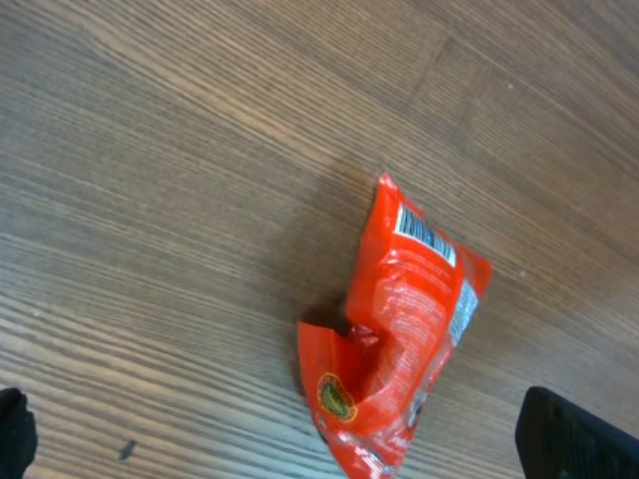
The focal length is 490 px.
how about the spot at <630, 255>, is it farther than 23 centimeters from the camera Yes
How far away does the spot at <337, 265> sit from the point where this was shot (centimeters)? 28.1
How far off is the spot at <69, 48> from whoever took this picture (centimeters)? 20.8
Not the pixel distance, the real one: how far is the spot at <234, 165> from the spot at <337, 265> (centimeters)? 8.3
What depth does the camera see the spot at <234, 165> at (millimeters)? 246
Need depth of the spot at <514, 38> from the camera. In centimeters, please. 28.9
